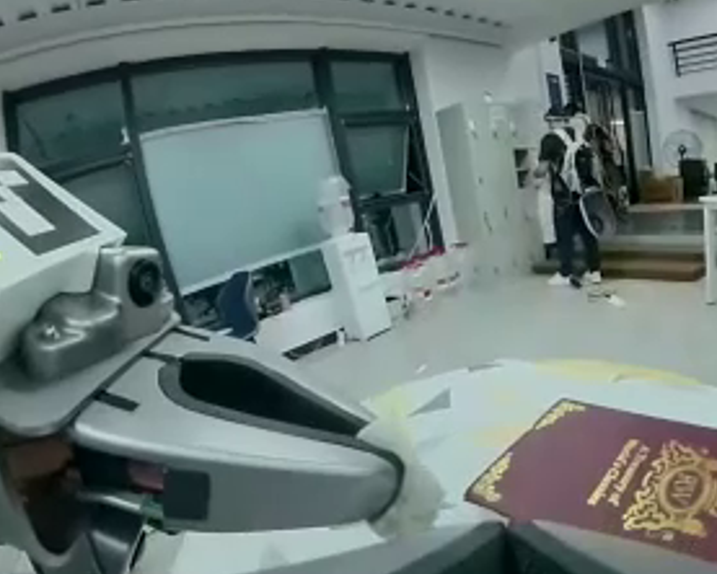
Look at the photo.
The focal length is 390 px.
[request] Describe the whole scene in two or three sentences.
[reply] A grey robotic arm or gripper reaches over a pale tabletop, where a maroon book with gold decoration lies at the lower right. Behind it is a bright room with dark-framed windows, a white water dispenser and tall pale cabinets. A person with a light-coloured backpack stands near some steps in the background.
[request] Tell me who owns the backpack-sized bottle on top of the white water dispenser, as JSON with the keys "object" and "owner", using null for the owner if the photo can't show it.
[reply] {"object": "water dispenser bottle", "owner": null}
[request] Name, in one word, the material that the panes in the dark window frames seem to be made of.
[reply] Glass
[request] how much behind the passport near (650, 487) is the surface at (658, 171)
[feet] Answer in JSON.
[reply] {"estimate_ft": 17.1}
[request] What's the length of the vector from the surface at (218, 270) to the passport near (650, 487) in feet? Answer in JSON.
[reply] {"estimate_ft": 11.6}
